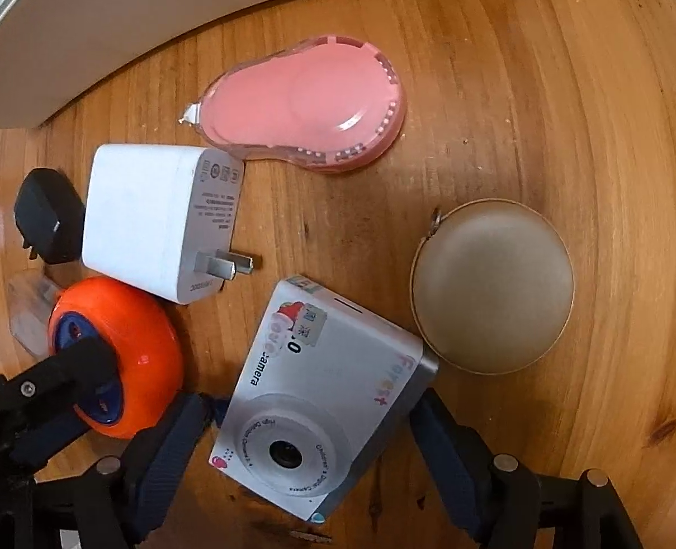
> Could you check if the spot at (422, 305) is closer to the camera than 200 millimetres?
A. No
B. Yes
B
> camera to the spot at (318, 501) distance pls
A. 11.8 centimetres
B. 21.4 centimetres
A
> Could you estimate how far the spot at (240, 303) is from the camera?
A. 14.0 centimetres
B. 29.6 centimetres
A
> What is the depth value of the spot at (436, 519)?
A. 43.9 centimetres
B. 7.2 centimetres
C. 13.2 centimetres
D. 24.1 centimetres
C
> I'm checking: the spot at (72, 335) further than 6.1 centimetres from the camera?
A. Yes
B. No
A
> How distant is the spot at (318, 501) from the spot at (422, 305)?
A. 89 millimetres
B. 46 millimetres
A
